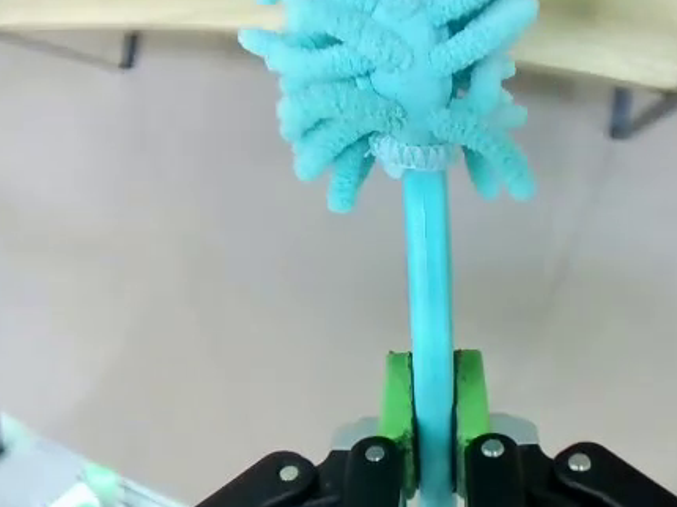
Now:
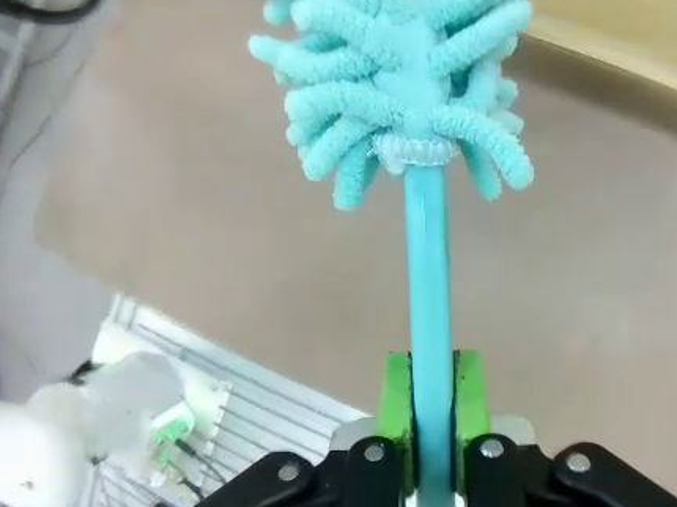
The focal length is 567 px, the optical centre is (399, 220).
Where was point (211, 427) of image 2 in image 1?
[117, 504]
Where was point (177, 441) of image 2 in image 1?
out of view
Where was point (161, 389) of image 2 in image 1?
[53, 472]
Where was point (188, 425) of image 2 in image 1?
[94, 506]
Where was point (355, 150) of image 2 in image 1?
moved
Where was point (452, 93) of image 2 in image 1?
moved
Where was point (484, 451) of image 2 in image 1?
on the gripper
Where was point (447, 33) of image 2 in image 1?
moved
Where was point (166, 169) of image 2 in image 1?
out of view
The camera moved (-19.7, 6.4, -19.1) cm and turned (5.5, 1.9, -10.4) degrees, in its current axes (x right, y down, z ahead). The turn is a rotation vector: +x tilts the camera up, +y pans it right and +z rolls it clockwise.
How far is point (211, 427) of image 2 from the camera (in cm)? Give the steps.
Match in image 1: (117, 504)
Lens distortion: too large to triangulate
Depth ~ 78.7 cm
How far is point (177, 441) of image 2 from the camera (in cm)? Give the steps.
Match in image 1: out of view, so can't triangulate
Depth ~ 75.5 cm
